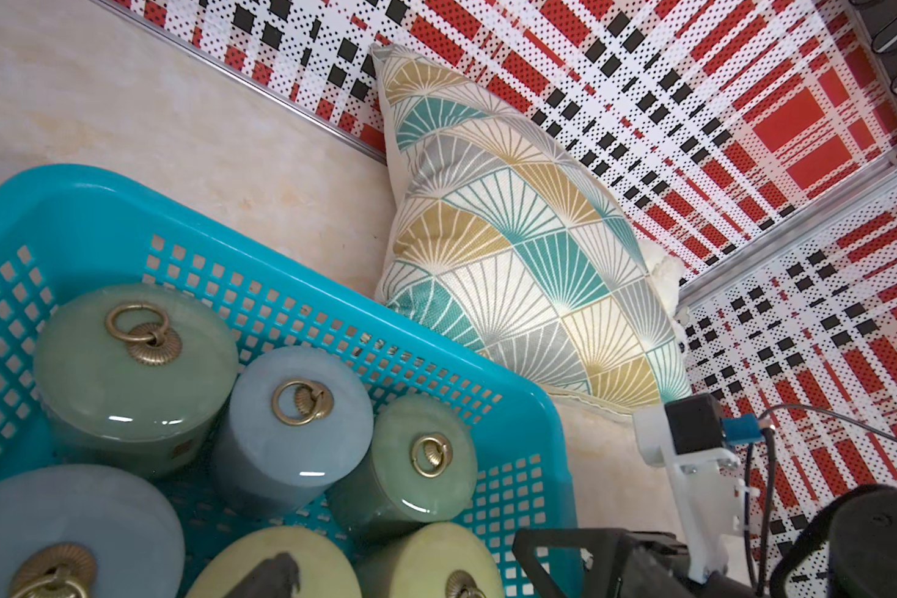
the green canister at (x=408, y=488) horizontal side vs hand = left
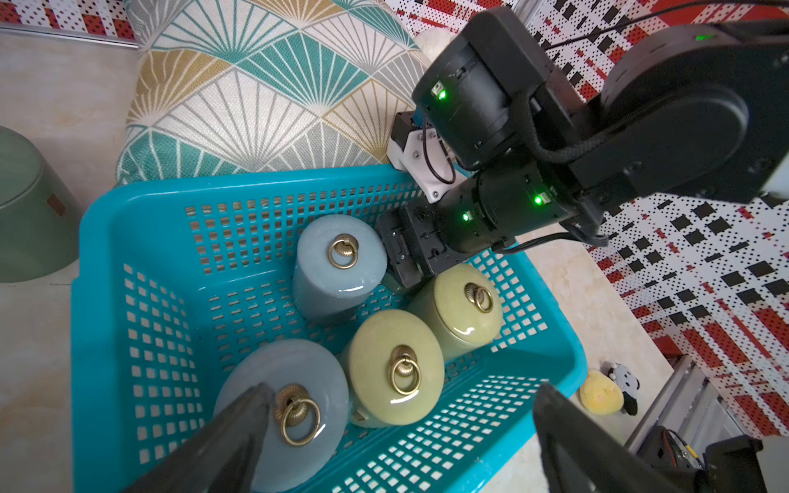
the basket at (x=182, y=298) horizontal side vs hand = left
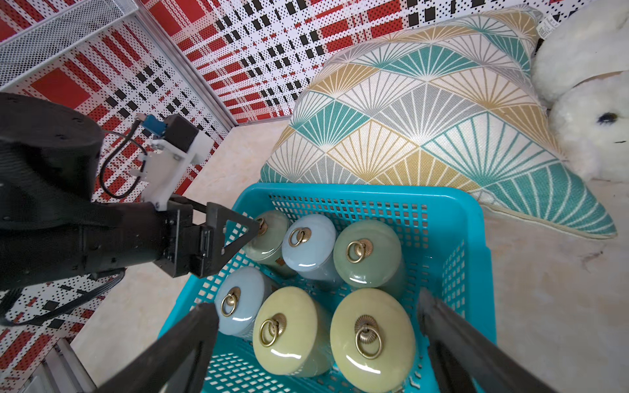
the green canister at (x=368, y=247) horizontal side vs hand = right
